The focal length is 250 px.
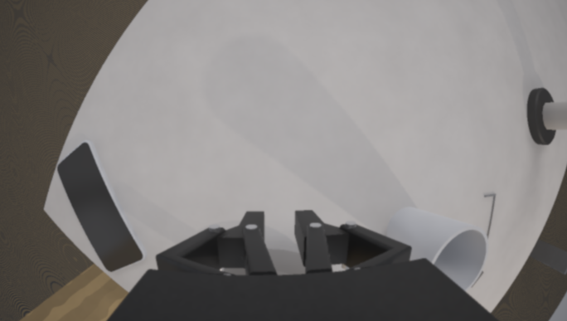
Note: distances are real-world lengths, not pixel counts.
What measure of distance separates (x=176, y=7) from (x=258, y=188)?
213 mm

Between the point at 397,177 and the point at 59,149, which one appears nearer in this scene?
the point at 397,177

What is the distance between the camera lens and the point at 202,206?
235mm

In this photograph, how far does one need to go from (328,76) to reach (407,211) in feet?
0.513

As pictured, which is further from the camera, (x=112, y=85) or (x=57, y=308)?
(x=57, y=308)

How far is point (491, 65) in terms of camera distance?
235mm

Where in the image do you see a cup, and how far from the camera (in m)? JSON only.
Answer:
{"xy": [435, 235], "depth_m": 0.161}

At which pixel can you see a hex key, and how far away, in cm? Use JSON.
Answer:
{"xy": [492, 209], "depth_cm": 25.1}

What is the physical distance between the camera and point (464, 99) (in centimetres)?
23.7

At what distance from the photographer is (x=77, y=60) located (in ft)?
3.400

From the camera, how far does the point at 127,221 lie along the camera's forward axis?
227 mm

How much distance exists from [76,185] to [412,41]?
0.417 m

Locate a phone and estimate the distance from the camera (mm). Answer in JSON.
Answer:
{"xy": [99, 209], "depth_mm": 222}

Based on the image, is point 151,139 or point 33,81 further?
point 33,81

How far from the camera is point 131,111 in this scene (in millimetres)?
222

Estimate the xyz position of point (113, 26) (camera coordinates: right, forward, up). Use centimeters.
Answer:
(-95.8, 103.4, 76.8)

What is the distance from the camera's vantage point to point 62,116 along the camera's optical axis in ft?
3.487

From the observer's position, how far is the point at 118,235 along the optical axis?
0.739 ft

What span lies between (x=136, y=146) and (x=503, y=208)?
47.9cm

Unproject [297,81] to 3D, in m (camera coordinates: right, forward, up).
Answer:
(0.013, 0.228, 0.075)
